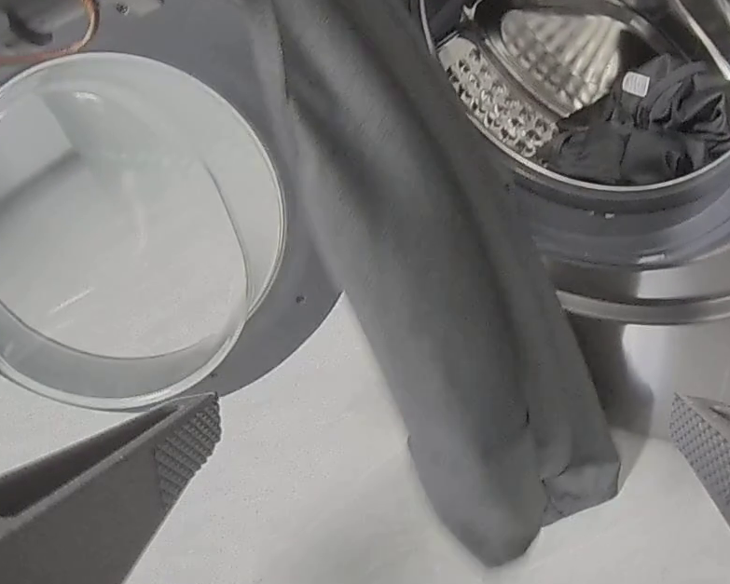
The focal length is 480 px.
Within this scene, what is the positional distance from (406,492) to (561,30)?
63.2cm

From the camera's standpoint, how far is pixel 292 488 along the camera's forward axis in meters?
0.72

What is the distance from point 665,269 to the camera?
0.34 meters

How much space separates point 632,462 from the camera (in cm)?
52.7

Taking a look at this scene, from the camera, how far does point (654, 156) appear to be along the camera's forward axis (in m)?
0.36

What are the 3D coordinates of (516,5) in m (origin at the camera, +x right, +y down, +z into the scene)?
(0.192, -0.366, 0.530)

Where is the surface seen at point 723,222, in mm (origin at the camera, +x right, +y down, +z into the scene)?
(239, -35, 272)

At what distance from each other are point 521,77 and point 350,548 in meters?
0.67

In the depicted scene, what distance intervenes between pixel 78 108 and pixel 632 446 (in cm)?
67.3

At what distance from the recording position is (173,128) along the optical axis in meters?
0.38

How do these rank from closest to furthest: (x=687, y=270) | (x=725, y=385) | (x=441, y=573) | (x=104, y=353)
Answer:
(x=687, y=270) < (x=725, y=385) < (x=104, y=353) < (x=441, y=573)

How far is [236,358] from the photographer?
0.52 metres

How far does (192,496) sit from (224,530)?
0.323 feet

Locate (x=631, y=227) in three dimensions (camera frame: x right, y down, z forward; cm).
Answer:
(21.5, -4.4, 35.6)

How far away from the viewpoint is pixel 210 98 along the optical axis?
36.8 centimetres

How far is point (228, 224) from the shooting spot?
43.7 centimetres

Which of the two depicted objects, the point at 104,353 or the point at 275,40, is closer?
the point at 275,40

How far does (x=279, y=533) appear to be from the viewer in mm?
672

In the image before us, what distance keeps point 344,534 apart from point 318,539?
38 millimetres

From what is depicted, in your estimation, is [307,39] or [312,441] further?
[312,441]

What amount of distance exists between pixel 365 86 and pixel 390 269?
0.08 m

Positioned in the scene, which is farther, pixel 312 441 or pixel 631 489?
pixel 312 441

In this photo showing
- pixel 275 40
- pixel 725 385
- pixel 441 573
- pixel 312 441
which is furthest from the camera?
pixel 312 441
